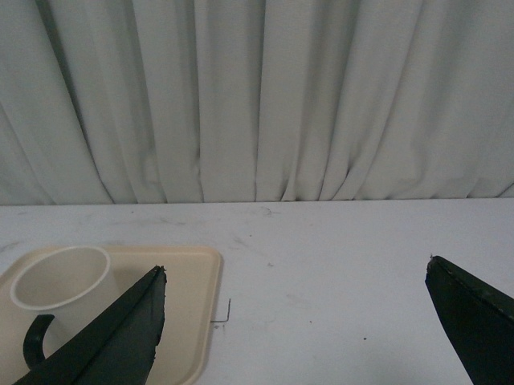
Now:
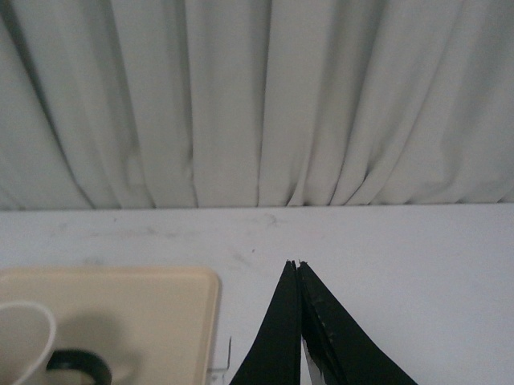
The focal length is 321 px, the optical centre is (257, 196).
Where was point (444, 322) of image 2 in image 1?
[407, 289]
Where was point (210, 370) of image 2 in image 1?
[213, 321]
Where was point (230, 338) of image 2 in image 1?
[229, 299]
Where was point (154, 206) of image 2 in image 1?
[166, 201]
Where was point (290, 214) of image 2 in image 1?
[283, 207]
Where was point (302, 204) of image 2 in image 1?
[294, 199]
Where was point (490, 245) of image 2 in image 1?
[455, 232]
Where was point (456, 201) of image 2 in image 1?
[430, 197]
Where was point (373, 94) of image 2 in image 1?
[348, 103]
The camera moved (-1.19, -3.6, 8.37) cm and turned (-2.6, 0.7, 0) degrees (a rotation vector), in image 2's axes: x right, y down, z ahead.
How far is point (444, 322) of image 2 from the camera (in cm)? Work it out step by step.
Same point in image 1: (407, 289)
Lens distortion: small
With the camera's turn undone = (407, 289) rotated by (2.6, -0.7, 0) degrees = (400, 273)
Parallax in y = 273 − 322 = -49 px
Pixels from centre = 273 − 196 = 77 px
Depth = (focal length × move down − pixels from centre × move ahead) ÷ parallax = (321 × (-3.6) − 77 × 8.37) ÷ (-49) = (-1155.6 − 644.49) ÷ (-49) = -1800.09 ÷ (-49) = 36.7 cm
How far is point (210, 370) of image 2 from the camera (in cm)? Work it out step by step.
Same point in image 1: (213, 321)
Lens distortion: small
With the camera's turn undone = (213, 321) rotated by (2.6, -0.7, 0) degrees = (210, 305)
Parallax in y = 305 − 370 = -65 px
Pixels from centre = 305 − 196 = 109 px
Depth = (focal length × move down − pixels from centre × move ahead) ÷ parallax = (321 × (-3.6) − 109 × 8.37) ÷ (-65) = (-1155.6 − 912.33) ÷ (-65) = -2067.93 ÷ (-65) = 31.8 cm
